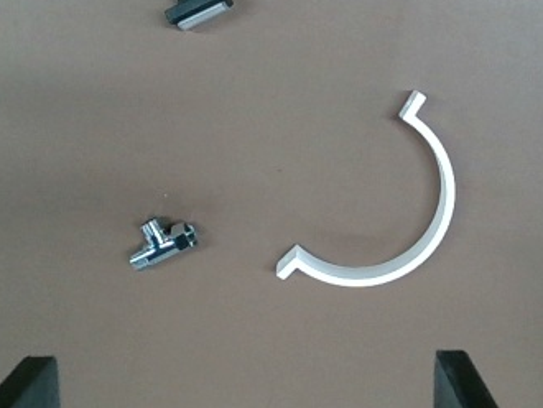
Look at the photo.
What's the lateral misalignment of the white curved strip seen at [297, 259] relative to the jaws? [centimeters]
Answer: 1.6 cm right
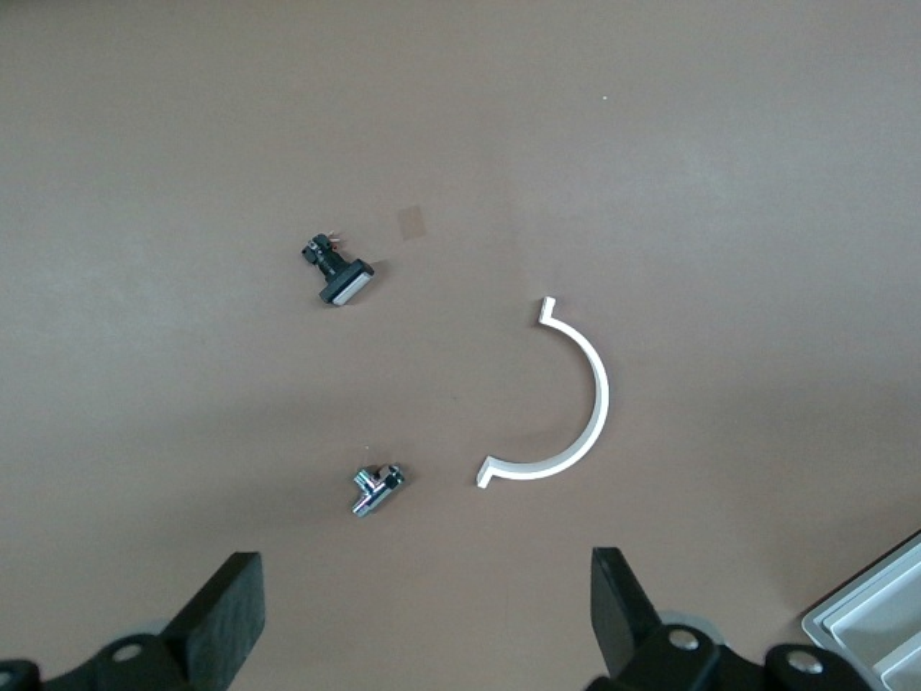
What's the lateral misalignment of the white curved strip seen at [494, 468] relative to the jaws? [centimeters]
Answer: 3.8 cm right
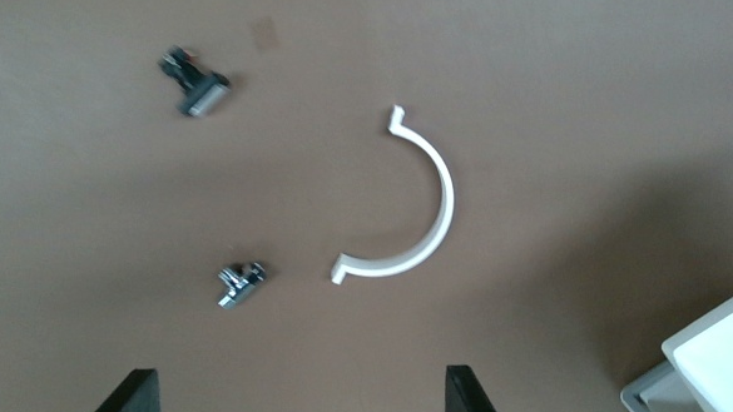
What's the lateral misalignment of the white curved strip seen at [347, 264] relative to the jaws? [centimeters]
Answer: 2.2 cm right
